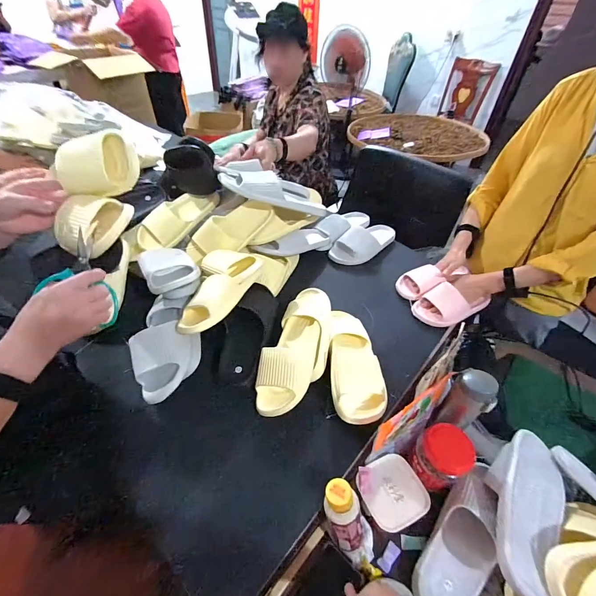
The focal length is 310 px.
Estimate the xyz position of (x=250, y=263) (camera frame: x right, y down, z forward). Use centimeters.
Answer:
(-10.7, -7.8, 72.0)

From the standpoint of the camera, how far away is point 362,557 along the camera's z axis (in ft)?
1.783

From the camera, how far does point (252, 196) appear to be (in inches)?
31.11

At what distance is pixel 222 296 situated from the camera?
643 mm

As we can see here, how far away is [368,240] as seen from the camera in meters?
0.997

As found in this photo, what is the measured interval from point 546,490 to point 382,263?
2.061 ft

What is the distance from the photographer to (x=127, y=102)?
7.307ft

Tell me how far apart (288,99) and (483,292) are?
3.549ft

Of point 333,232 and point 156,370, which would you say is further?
point 333,232

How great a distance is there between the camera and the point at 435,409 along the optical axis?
0.643 metres

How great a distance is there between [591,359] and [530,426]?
32.38 inches

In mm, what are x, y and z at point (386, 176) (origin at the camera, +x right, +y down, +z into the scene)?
(363, -495, 1284)

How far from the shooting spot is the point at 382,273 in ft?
3.078

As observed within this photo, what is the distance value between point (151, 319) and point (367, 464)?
55.6 cm

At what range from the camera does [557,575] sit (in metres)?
0.435

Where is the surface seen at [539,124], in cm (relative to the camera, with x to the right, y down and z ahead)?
(58.6, -41.9, 75.7)

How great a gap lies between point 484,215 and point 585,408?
545mm

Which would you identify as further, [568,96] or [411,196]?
[411,196]

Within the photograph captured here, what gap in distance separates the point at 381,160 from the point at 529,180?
2.020 ft

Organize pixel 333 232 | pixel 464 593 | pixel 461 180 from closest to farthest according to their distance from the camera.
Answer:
pixel 464 593 → pixel 333 232 → pixel 461 180

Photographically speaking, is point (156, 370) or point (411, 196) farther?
point (411, 196)

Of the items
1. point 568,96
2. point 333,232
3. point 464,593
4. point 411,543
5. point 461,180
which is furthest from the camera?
point 461,180

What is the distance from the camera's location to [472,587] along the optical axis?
0.496 m
